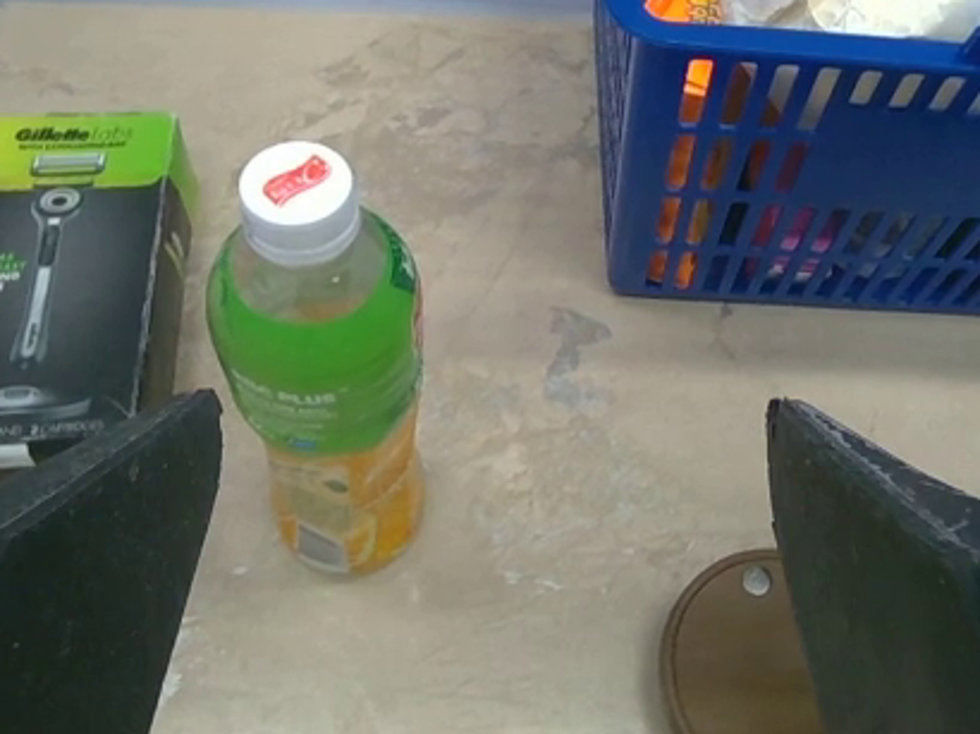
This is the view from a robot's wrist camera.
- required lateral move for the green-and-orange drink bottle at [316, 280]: Left.
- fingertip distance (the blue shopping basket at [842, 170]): 29 centimeters.
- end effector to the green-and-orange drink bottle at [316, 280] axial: 8 centimeters.
